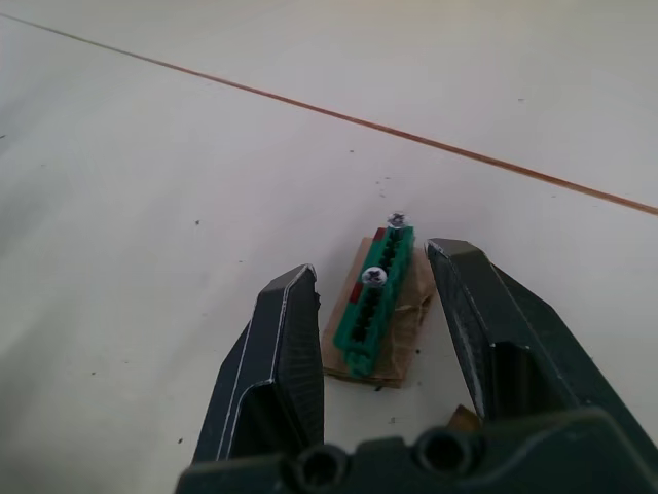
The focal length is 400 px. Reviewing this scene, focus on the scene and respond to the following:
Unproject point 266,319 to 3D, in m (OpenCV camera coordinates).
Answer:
(-0.012, 0.014, 0.076)

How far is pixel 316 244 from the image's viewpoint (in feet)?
0.478

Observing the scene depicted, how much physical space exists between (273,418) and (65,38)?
1.129ft

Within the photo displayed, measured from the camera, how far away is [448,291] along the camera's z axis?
0.085 metres

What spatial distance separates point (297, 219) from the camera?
15.3cm

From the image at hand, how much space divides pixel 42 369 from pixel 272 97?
0.524ft

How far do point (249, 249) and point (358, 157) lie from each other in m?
0.062

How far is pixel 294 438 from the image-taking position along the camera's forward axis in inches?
2.71

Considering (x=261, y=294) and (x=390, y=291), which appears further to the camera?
(x=390, y=291)

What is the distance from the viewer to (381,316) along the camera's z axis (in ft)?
0.356

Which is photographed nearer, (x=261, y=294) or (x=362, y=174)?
(x=261, y=294)

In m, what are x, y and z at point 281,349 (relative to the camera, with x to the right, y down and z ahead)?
(-0.008, 0.018, 0.069)

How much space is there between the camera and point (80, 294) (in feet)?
0.468

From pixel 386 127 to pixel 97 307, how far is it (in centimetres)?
14.0

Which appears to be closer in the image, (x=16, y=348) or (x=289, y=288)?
(x=289, y=288)

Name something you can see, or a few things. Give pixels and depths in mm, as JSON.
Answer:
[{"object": "small green screw holder", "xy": [376, 293], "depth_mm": 111}]

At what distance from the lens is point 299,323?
8.0 centimetres

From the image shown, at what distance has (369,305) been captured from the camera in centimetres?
10.9
